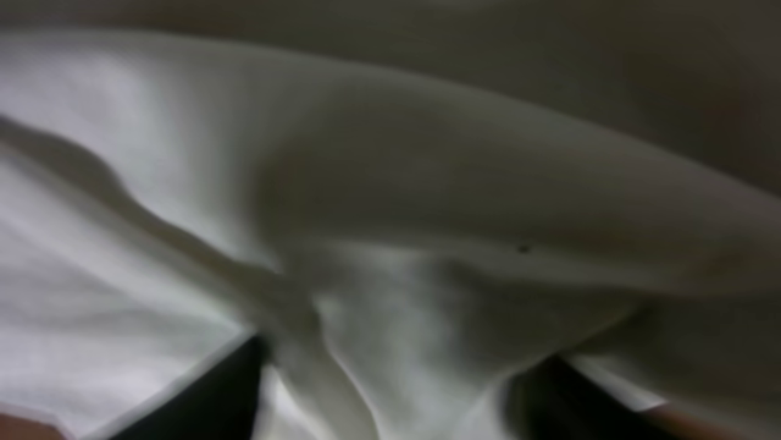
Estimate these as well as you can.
The straight-line distance between the gripper tips and the cloth at (446, 231) is 0.036 meters.
